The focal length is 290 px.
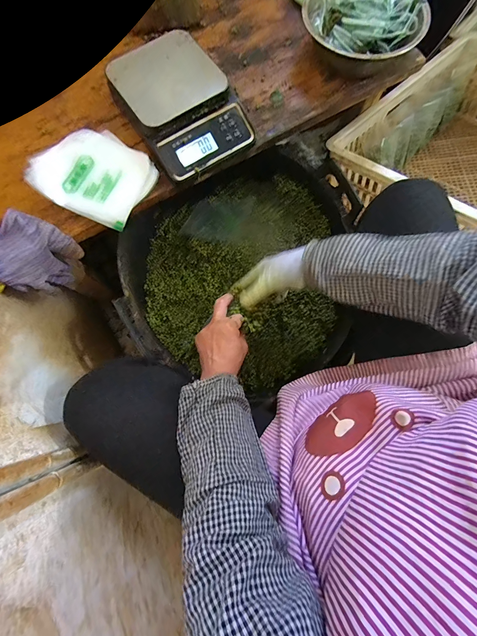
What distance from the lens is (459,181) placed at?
2.176ft

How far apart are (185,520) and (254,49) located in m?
0.714

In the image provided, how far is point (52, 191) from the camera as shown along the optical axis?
407 mm

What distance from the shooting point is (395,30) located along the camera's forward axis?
463 millimetres

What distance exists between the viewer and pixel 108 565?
353 millimetres

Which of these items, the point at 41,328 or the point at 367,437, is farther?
the point at 41,328

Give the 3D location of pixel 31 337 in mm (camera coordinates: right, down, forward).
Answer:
(-328, 31, 462)

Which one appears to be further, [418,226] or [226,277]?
[226,277]

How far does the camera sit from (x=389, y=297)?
13.75 inches

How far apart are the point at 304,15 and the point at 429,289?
18.76 inches

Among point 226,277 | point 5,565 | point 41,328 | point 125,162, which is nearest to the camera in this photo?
point 5,565

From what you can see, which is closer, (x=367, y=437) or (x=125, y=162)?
(x=367, y=437)

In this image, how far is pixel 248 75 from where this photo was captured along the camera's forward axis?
0.500 metres

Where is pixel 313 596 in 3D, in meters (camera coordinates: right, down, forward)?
(0.056, 0.209, 0.217)

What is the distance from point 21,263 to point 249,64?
0.500 metres

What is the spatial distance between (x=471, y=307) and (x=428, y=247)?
0.263ft

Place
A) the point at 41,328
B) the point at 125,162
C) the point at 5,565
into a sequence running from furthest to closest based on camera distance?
the point at 41,328 → the point at 125,162 → the point at 5,565

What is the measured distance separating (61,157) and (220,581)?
54.4cm

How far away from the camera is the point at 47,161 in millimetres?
418

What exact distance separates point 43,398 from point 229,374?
0.267 meters

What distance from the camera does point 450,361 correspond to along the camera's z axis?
0.377 metres

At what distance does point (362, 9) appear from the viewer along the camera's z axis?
0.441 m

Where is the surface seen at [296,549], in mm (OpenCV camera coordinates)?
(60, 239, 300)
